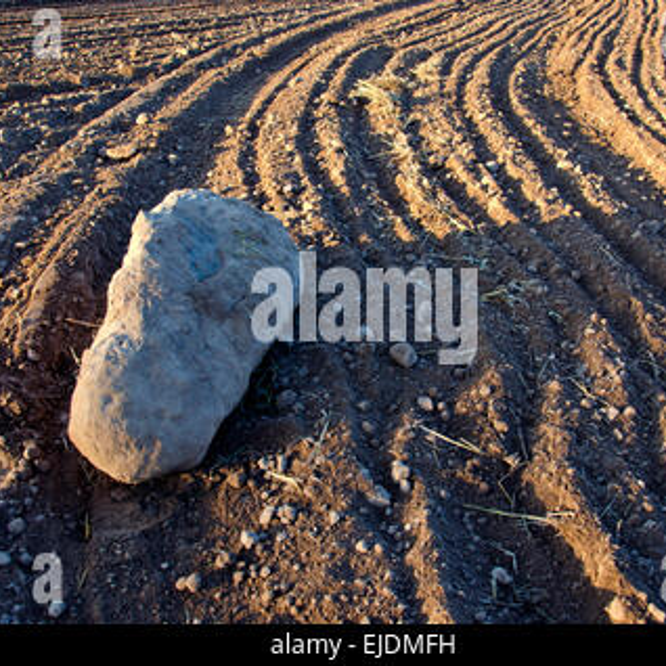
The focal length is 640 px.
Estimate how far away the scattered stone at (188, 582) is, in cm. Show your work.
Edge pixels: (174, 583), (201, 583)
Actual size: about 10.8 cm
Apparent size = 201 - 174 = 27 px
Depth = focal length * actual size / apparent size = 640 * 10.8 / 27 = 256.0 cm
